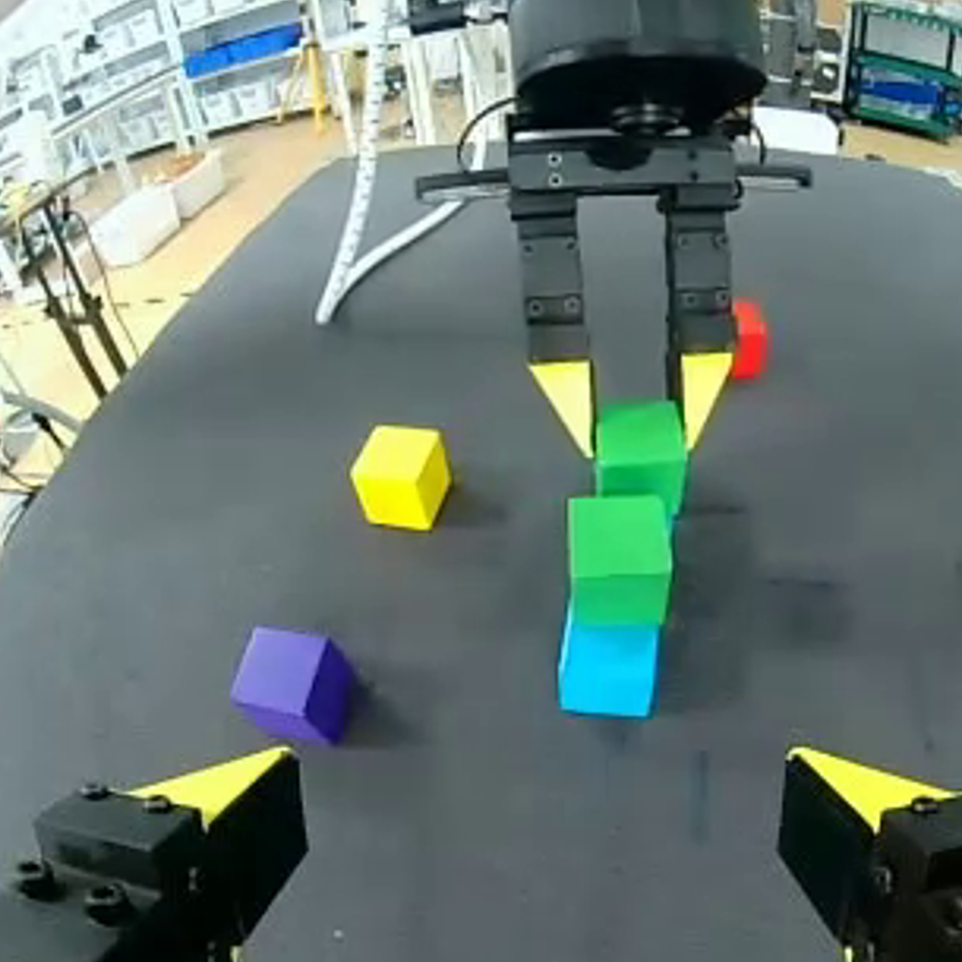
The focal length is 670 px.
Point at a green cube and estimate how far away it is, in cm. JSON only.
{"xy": [619, 534], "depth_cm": 19.7}
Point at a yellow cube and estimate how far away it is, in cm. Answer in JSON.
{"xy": [402, 468], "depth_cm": 26.3}
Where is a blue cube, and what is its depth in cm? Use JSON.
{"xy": [604, 660], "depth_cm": 20.8}
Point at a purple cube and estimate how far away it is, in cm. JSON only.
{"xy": [298, 682], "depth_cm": 20.2}
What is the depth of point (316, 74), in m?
3.262
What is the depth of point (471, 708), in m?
0.227
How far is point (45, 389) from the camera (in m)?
1.772
